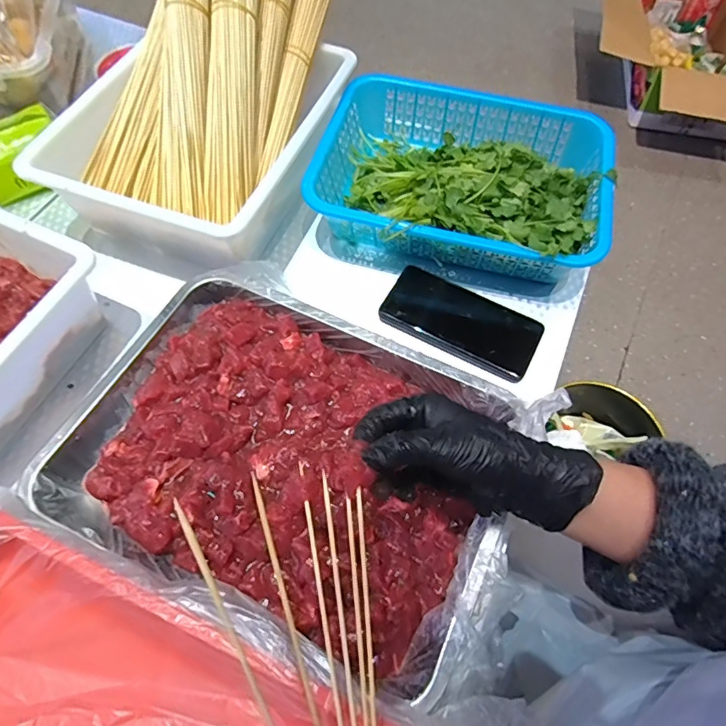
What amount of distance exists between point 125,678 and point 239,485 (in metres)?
0.14

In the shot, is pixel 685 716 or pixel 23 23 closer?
pixel 685 716

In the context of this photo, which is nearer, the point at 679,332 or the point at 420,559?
the point at 420,559

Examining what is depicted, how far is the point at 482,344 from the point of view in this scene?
19.71 inches

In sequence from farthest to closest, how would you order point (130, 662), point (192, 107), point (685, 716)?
point (192, 107) → point (130, 662) → point (685, 716)

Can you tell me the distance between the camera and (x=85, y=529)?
0.39 m

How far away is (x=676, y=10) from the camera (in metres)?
1.65

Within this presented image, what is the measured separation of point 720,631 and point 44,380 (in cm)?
57.2

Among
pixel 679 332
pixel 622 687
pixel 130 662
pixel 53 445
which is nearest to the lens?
pixel 622 687

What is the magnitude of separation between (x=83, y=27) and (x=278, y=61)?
1.343 ft

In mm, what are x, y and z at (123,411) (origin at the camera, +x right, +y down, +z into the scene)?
(-204, 41, 449)

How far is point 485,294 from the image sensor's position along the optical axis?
21.47 inches

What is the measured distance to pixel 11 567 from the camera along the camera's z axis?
1.164ft

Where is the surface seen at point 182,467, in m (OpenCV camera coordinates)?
(-0.145, 0.085, 0.422)

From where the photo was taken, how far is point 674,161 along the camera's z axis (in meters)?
1.50

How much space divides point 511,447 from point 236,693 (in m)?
0.24

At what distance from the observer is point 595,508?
32.1cm

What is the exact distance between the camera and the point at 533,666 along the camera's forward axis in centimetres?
41.8

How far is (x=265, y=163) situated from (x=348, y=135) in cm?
11.5

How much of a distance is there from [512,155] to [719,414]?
0.91m

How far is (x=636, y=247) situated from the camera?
1.32 metres

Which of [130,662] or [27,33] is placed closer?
[130,662]

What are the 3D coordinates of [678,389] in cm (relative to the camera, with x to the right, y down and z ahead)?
(73.0, 6.1, 111.7)
